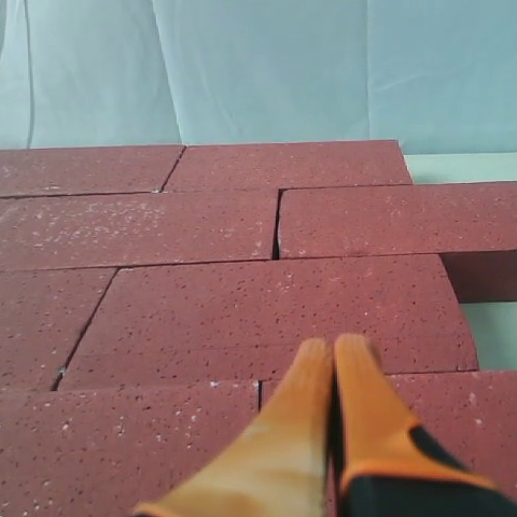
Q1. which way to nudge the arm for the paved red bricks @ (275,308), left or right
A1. Left.

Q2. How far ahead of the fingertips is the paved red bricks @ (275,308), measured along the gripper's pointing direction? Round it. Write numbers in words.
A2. Twenty-one centimetres.

